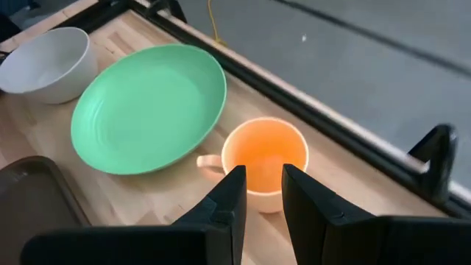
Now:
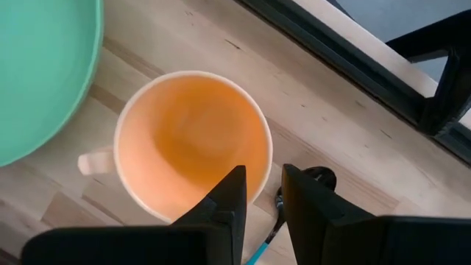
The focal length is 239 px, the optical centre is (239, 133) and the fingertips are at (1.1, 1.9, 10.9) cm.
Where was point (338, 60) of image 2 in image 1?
[359, 148]
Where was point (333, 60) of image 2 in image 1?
[354, 148]
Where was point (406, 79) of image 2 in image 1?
[409, 163]
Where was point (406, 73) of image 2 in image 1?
[410, 162]
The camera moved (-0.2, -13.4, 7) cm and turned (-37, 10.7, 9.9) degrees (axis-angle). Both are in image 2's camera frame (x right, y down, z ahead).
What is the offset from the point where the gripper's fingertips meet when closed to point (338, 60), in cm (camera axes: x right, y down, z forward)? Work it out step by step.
Match in image 1: (359, 148)
Lens distortion: small
With the camera's turn undone = (359, 148) rotated by (37, -10.7, -9.9) degrees = (311, -40)
Parallax in y = -40 - 60 = -100 px
Pixels from centre = -40 - 133 = -173 px
Depth = (focal length * move down - pixels from centre * move ahead) / parallax = (239 * (-13.4) - (-173) * 7) / (-100) = (-3202.6 - (-1211)) / (-100) = -1991.6 / (-100) = 19.9 cm
Right of the camera = (x - centre x) * depth / focal length = (338 - 239) * 19.9 / 239 = 8.2 cm
Down from the camera = (y - centre y) * depth / focal length = (60 - 133) * 19.9 / 239 = -6.1 cm
Offset = (right, down, depth) - fingertips = (8.2, -6.1, 19.9) - (1.1, 1.9, 10.9) = (7.1, -8.0, 9.0) cm
If I closed now, would that point be between the fingertips? no
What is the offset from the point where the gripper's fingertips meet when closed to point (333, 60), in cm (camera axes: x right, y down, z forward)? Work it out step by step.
Match in image 1: (354, 148)
Lens distortion: small
With the camera's turn undone = (354, 148) rotated by (37, -10.7, -9.9) degrees = (306, -40)
Parallax in y = -40 - 60 = -100 px
Pixels from centre = -40 - 133 = -173 px
Depth = (focal length * move down - pixels from centre * move ahead) / parallax = (239 * (-13.4) - (-173) * 7) / (-100) = (-3202.6 - (-1211)) / (-100) = -1991.6 / (-100) = 19.9 cm
Right of the camera = (x - centre x) * depth / focal length = (333 - 239) * 19.9 / 239 = 7.8 cm
Down from the camera = (y - centre y) * depth / focal length = (60 - 133) * 19.9 / 239 = -6.1 cm
Offset = (right, down, depth) - fingertips = (7.8, -6.1, 19.9) - (1.1, 1.9, 10.9) = (6.7, -8.0, 9.0) cm
If I closed now, would that point be between the fingertips? no
